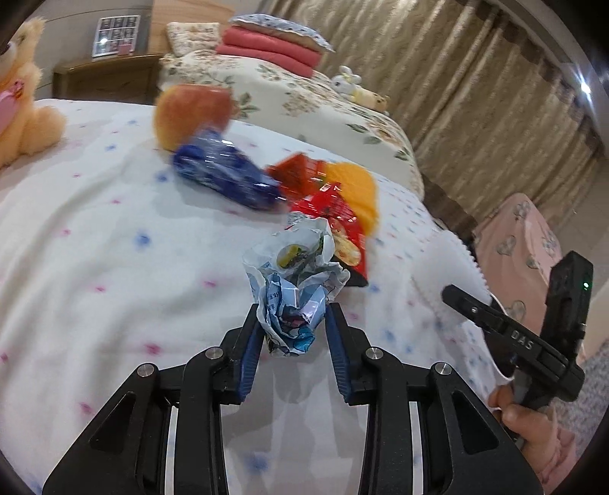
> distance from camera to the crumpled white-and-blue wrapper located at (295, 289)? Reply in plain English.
Roughly 0.100 m.
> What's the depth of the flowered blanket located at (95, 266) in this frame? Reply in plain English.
It's roughly 0.113 m from the lens.
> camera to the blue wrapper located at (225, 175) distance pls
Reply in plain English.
Roughly 0.182 m from the viewpoint.
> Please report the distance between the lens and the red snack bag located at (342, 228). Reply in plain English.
Roughly 0.162 m from the viewpoint.
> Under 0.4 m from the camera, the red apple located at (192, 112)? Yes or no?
yes
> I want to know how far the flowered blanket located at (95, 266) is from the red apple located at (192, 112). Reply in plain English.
Straight line: 0.160 m.
